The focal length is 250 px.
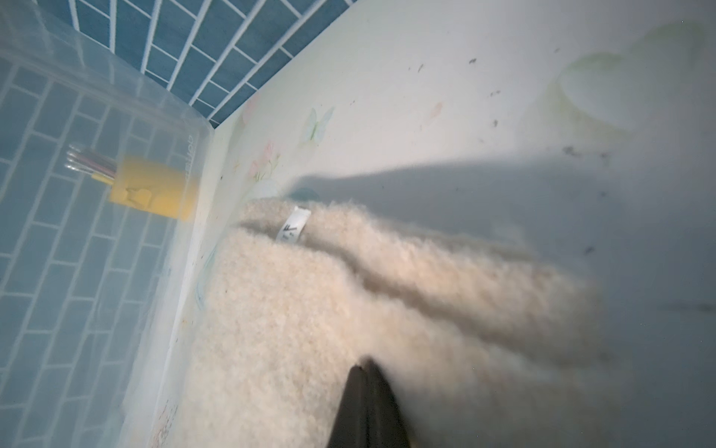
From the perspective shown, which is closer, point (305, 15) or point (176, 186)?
point (305, 15)

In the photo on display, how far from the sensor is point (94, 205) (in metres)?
0.423

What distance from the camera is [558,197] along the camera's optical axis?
89 millimetres

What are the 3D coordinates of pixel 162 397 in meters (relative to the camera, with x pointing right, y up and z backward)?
(-0.299, -0.230, -0.376)

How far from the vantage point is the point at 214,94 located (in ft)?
1.532

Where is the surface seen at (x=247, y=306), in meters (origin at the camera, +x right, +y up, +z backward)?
(-0.060, -0.036, -0.132)

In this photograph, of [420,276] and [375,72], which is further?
[375,72]

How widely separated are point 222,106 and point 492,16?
0.520 metres

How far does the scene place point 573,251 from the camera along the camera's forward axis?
0.083 meters

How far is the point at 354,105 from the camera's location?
19.6 cm

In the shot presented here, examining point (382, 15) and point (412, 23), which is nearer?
point (412, 23)

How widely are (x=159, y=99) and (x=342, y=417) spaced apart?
0.603 m

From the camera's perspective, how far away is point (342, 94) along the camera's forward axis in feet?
0.702

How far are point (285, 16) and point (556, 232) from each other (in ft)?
1.167

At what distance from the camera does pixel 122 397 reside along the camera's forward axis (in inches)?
16.17

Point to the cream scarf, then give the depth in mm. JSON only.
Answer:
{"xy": [349, 294], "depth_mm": 96}

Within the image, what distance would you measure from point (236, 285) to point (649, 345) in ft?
0.551

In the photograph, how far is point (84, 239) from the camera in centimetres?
42.3
